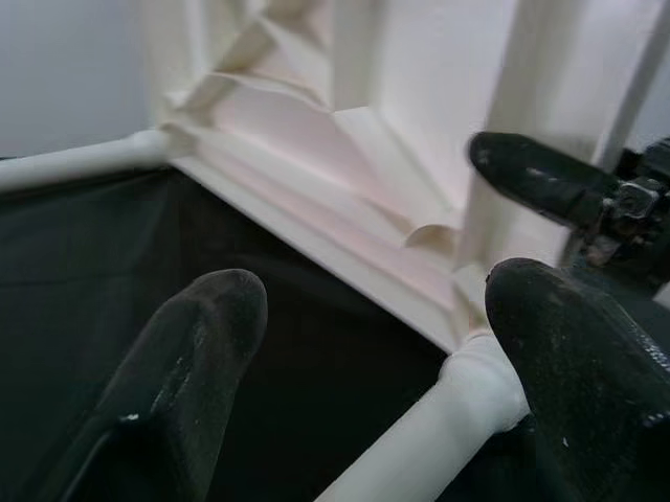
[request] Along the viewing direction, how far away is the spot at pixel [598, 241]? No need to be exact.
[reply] 167 millimetres
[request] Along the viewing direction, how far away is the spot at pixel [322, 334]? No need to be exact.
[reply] 318 millimetres
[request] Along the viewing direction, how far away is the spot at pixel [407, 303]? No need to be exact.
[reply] 304 millimetres
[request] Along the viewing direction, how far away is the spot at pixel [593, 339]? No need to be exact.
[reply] 65 millimetres
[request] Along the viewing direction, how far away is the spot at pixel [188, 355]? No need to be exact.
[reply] 63 millimetres
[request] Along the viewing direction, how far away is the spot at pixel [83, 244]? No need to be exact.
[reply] 414 millimetres
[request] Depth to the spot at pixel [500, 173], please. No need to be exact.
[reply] 179 millimetres
